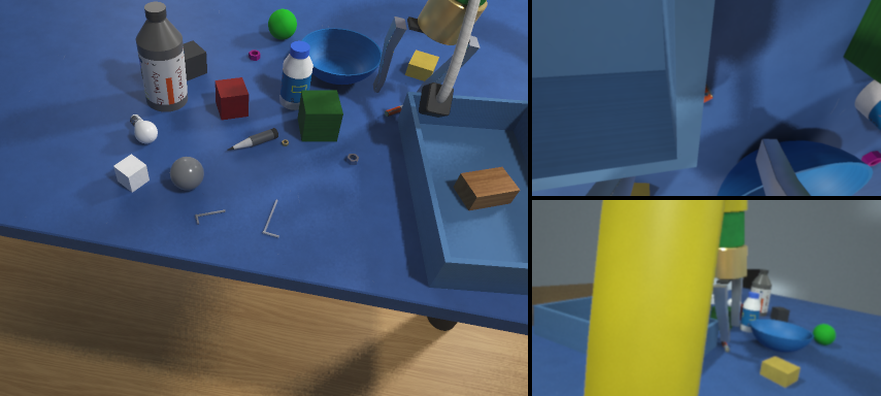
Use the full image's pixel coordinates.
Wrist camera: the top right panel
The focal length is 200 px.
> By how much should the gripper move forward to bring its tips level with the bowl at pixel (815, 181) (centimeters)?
I'd say 5.4 centimeters.
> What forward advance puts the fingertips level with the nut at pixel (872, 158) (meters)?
Approx. 0.086 meters.
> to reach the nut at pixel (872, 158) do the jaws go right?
Yes
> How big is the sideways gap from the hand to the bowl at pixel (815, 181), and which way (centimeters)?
13.3 centimeters right, roughly.
